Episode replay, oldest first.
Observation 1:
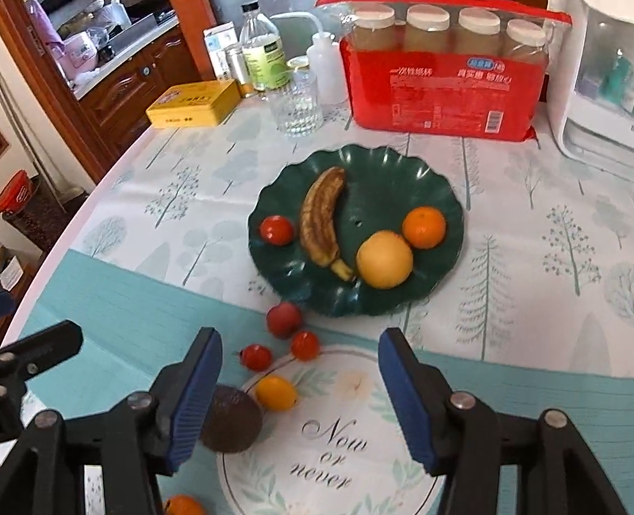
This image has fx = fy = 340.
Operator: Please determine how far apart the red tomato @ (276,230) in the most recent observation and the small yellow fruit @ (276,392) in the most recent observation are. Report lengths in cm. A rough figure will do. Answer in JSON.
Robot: {"value_cm": 17}
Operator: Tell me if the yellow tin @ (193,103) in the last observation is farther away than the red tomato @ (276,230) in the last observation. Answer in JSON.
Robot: {"value": true}
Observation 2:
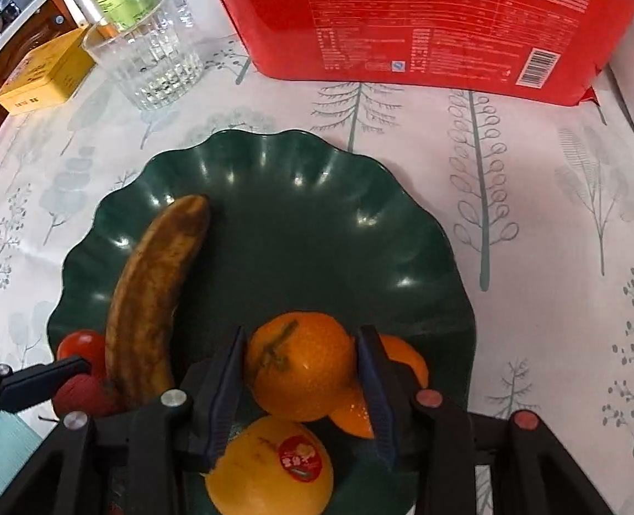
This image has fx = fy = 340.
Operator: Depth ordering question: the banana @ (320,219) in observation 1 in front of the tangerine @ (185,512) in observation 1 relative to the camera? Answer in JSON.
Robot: {"value": false}
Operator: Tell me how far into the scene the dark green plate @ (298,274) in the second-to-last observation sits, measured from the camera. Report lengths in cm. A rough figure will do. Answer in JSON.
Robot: {"value_cm": 35}
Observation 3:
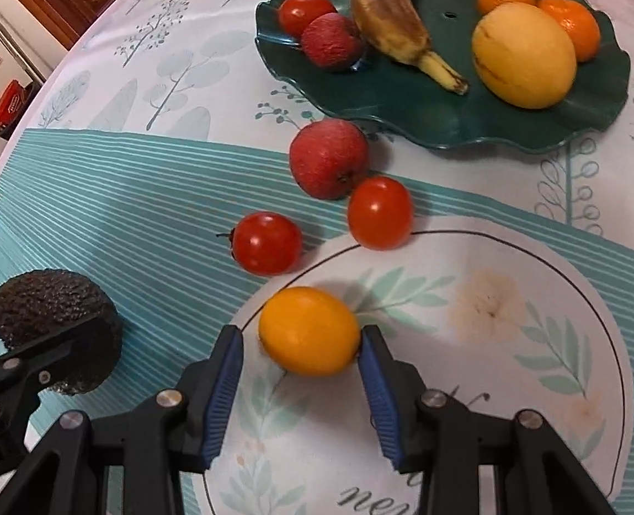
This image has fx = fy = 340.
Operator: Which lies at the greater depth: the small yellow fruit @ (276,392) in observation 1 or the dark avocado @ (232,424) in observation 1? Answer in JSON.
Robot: {"value": "small yellow fruit"}
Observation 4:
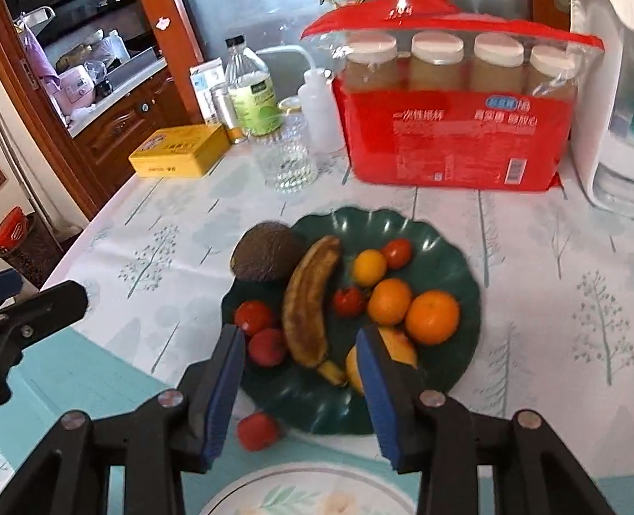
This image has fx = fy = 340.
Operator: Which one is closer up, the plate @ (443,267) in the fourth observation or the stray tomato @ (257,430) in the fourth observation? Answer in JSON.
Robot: {"value": "stray tomato"}
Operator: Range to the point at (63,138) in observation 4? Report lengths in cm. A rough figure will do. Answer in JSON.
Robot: {"value_cm": 92}
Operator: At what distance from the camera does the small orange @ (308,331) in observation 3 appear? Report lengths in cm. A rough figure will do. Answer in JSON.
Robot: {"value_cm": 11}
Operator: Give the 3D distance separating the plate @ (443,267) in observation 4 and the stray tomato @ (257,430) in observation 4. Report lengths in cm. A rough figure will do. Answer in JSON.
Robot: {"value_cm": 22}
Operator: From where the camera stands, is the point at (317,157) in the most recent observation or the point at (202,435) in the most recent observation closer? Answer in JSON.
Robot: {"value": "point at (202,435) in the most recent observation"}
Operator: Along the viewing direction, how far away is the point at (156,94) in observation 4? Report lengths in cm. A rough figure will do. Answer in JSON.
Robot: {"value_cm": 140}
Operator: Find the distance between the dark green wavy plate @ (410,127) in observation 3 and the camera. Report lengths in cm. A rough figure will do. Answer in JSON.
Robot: {"value_cm": 13}
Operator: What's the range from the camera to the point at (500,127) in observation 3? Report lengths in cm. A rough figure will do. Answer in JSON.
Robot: {"value_cm": 13}
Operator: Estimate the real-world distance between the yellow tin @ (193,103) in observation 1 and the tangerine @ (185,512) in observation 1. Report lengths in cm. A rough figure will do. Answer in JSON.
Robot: {"value_cm": 63}
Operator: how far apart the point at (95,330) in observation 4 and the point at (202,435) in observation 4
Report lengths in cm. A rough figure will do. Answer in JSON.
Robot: {"value_cm": 39}
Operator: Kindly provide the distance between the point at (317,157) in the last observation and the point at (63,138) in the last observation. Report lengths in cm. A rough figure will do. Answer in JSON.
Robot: {"value_cm": 106}
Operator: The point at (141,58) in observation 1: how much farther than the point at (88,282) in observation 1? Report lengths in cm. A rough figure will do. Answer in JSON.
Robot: {"value_cm": 85}
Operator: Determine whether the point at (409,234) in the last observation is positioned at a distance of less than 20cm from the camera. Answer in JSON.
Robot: {"value": false}
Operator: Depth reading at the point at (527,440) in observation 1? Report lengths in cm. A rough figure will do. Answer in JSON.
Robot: {"value_cm": 7}
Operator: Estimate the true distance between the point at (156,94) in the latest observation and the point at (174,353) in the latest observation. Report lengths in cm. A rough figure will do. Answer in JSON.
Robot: {"value_cm": 155}
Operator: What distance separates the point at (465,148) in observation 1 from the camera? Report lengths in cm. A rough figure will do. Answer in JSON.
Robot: {"value_cm": 44}
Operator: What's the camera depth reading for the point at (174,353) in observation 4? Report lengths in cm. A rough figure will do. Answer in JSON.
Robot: {"value_cm": 32}
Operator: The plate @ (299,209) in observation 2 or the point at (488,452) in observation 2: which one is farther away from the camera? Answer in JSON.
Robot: {"value": "plate @ (299,209) in observation 2"}
